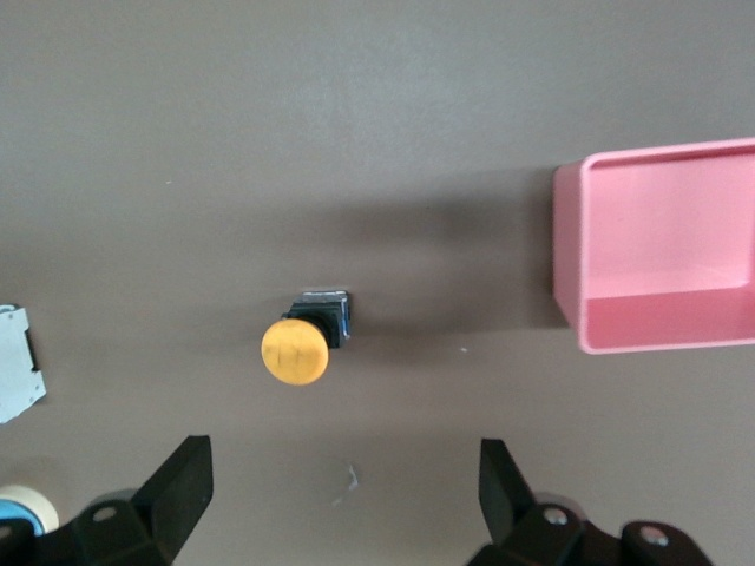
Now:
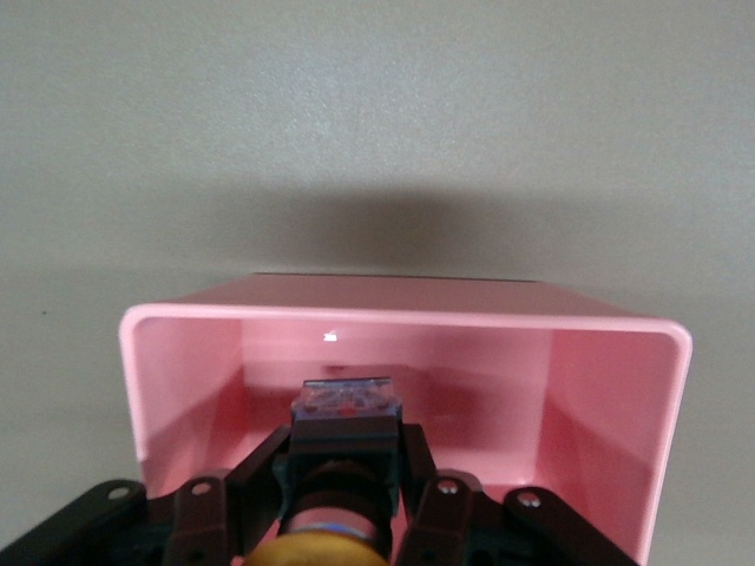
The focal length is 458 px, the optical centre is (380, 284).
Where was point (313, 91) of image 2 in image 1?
[604, 41]
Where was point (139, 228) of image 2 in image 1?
[493, 142]
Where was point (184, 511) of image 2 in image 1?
on the gripper
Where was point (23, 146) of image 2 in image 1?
[423, 100]
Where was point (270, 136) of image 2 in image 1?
[577, 73]
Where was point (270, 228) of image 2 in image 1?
[576, 131]
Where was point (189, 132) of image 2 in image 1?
[526, 77]
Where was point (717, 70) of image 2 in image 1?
out of view
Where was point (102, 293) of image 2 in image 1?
[467, 188]
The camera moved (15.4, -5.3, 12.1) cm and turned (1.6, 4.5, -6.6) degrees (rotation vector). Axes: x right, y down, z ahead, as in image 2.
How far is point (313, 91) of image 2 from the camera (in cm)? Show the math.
In image 1: (604, 41)
Lens distortion: small
Without the rotation = (604, 41) rotated by (-1.6, -4.5, 6.6) degrees = (583, 89)
Parallax in x = 583 − 313 = 270 px
Pixels from centre = 583 − 380 = 203 px
Depth = (focal length × move right − pixels from centre × move ahead) / parallax = (458 × 15.4 − 203 × 12.1) / 270 = (7053.2 − 2456.3) / 270 = 4596.9 / 270 = 17.0 cm
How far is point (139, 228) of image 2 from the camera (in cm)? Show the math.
In image 1: (493, 142)
Lens distortion: small
Without the rotation = (493, 142) rotated by (-1.6, -4.5, 6.6) degrees = (469, 170)
Parallax in x = 469 − 139 = 330 px
Pixels from centre = 469 − 380 = 89 px
Depth = (focal length × move right − pixels from centre × move ahead) / parallax = (458 × 15.4 − 89 × 12.1) / 330 = (7053.2 − 1076.9) / 330 = 5976.3 / 330 = 18.1 cm
